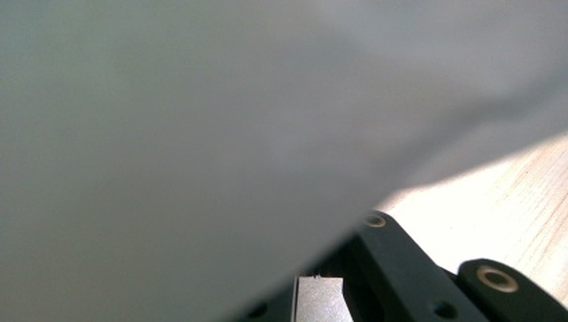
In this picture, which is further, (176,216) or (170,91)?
(170,91)

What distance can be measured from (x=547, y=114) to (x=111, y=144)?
25.5 centimetres

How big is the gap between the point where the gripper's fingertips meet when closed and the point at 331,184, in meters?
0.03

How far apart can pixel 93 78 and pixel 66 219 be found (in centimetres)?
7.9

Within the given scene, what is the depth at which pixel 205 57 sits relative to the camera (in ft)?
0.55

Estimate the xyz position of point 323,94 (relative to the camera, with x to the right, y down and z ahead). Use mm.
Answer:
(23, -38, 168)

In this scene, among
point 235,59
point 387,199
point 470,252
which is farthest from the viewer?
point 235,59

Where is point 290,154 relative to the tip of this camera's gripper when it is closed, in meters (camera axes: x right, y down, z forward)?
(-0.007, -0.011, 0.031)

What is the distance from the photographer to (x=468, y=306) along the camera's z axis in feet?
0.16

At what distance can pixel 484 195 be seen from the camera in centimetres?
14.3

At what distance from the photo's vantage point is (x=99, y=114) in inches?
5.56

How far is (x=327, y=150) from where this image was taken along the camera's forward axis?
15.0 cm

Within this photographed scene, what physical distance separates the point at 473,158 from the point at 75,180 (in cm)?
19.9

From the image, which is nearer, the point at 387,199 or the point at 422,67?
the point at 387,199

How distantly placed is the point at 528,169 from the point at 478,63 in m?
0.08

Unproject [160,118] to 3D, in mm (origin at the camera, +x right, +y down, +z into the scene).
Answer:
(-62, -21, 146)

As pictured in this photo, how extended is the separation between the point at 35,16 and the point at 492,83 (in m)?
0.28

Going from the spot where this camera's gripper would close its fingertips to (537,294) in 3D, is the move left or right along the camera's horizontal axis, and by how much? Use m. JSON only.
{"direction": "right", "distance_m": 0.038}

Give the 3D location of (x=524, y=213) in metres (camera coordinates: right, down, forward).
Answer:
(0.117, 0.026, 0.141)

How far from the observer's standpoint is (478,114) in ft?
0.58

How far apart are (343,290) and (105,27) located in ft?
0.60

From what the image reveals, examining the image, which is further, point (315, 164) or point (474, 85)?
point (474, 85)

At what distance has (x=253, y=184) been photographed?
130 millimetres

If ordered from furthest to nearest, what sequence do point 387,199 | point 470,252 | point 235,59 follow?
point 235,59 > point 387,199 > point 470,252

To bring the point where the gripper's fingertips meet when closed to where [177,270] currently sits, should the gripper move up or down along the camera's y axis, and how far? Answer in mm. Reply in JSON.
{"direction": "down", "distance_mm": 30}

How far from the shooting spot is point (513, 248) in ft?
0.43

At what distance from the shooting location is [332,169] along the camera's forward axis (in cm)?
14.2
